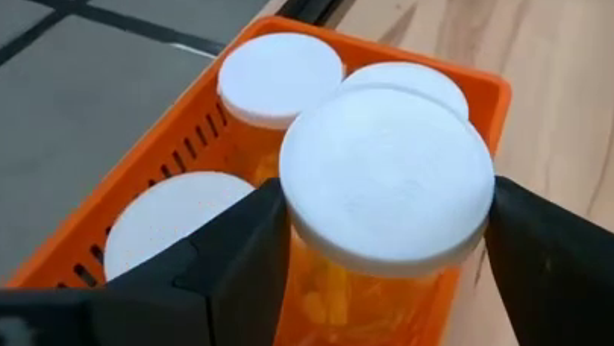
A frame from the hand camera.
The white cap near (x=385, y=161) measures 42 mm across.
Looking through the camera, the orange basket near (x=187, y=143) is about 185 mm away.
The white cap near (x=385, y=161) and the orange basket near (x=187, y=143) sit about 109 mm from each other.
